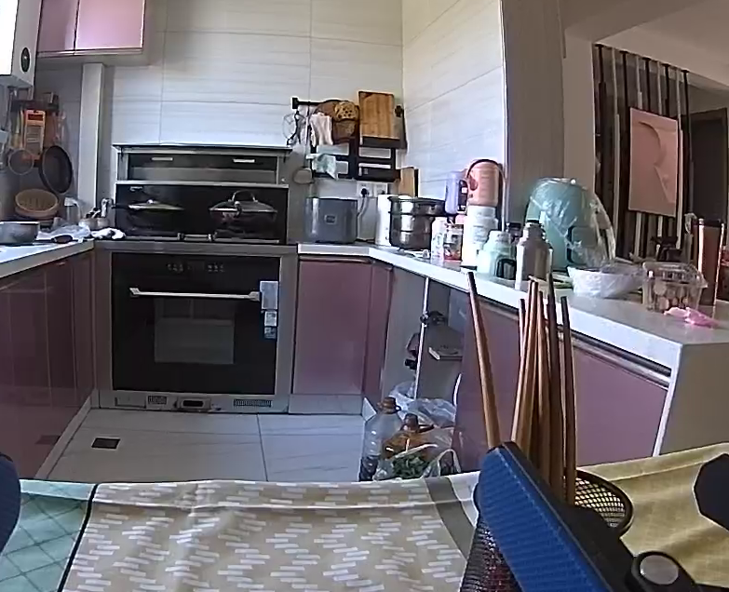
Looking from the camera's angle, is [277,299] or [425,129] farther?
[425,129]

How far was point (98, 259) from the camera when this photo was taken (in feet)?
7.407

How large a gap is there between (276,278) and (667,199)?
9.102 ft

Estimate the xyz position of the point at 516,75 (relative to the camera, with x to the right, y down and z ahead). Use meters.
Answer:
(0.572, -0.773, 1.910)

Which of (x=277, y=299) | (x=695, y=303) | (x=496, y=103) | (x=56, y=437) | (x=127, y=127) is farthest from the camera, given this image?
(x=127, y=127)

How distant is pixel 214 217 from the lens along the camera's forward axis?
2523 mm

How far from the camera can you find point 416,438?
1707mm

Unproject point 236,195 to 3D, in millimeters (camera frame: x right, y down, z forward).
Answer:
(-600, -480, 2639)

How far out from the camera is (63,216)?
2539 mm

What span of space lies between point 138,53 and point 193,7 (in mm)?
446

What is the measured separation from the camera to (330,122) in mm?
2881

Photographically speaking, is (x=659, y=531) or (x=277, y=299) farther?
(x=277, y=299)

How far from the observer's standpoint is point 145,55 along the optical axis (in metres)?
2.552

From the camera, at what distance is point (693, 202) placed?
393.7 cm

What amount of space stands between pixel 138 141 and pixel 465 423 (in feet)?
7.232

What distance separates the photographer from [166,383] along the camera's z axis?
2425 mm

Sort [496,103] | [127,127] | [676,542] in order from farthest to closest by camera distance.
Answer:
[127,127] → [496,103] → [676,542]

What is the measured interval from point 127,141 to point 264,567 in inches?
111.26

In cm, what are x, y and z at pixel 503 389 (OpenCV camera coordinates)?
(33.7, 22.0, 133.6)

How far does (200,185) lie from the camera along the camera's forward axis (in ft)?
8.615

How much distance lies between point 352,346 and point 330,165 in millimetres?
971

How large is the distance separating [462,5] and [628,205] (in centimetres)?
193.7
